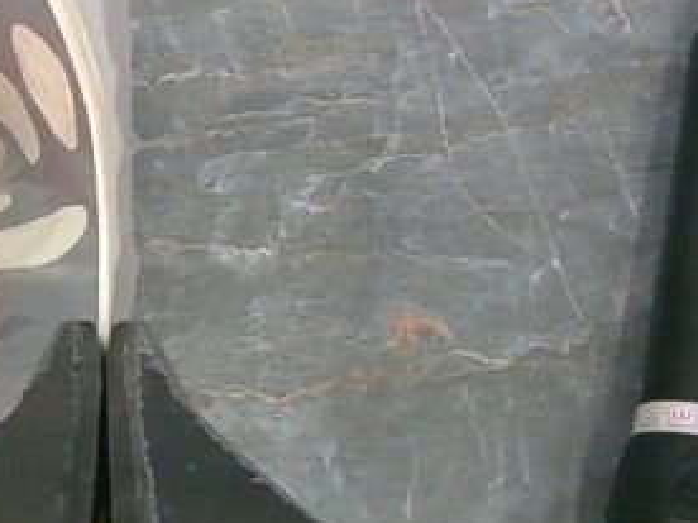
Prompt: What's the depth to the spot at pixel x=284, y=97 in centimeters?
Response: 36.6 centimeters

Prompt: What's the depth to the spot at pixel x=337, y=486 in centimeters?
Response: 34.4 centimeters

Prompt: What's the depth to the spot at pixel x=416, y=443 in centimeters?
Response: 35.3 centimeters

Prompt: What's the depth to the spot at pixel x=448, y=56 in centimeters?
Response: 38.4 centimeters

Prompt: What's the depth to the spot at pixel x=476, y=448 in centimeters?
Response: 35.8 centimeters

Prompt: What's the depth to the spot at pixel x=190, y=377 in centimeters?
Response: 33.9 centimeters

